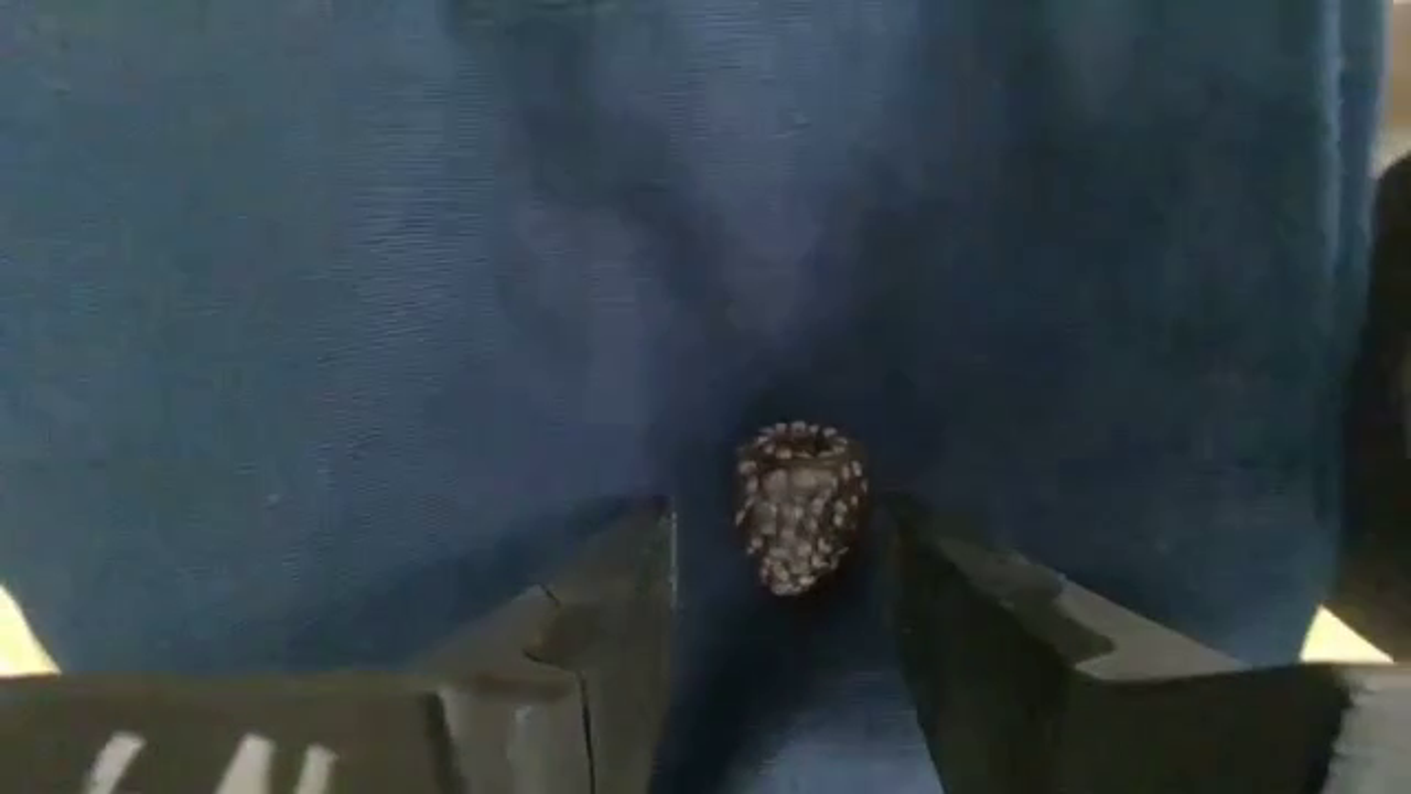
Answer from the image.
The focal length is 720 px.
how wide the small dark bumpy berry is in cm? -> 1.8 centimetres
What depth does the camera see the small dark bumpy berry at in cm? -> 10.0 centimetres
